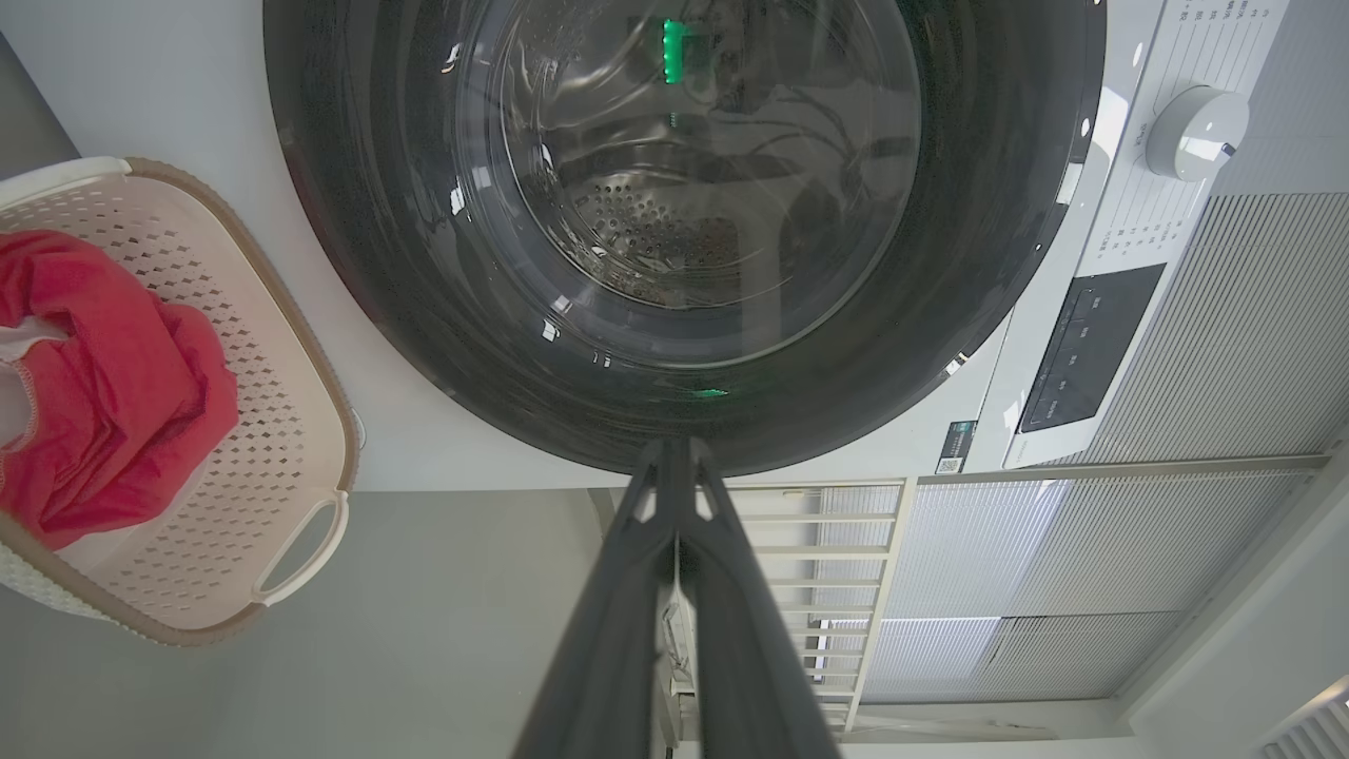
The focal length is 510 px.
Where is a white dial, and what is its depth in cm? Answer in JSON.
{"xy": [1191, 132], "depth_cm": 35.0}
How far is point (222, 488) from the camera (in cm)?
45.5
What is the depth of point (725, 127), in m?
0.376
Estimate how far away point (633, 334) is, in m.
0.452
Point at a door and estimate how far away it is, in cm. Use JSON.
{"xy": [422, 315], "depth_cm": 38.9}
